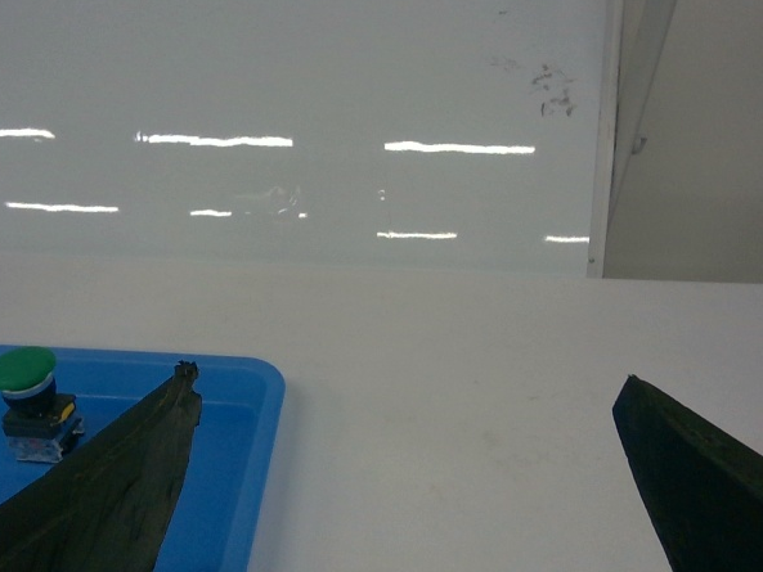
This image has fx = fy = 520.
1. If the robot grabbed at the view's centre and missed the shallow blue tray near (210, 536), which way should the next attempt move, left or right? Return JSON.
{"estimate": "left"}
2. To open up the sideways distance to the green-capped button near (23, 366), should the arm shift right or left as seen by the wrist camera? Return JSON.
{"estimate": "right"}
3. Which vertical edge of the frame is the closest one to the green-capped button near (23, 366), left or right? Return JSON.
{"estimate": "left"}
4. If an object at the centre and the shallow blue tray near (210, 536) were listed from left to right, would the shallow blue tray near (210, 536) be listed before or after the centre object? Return JSON.
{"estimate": "before"}
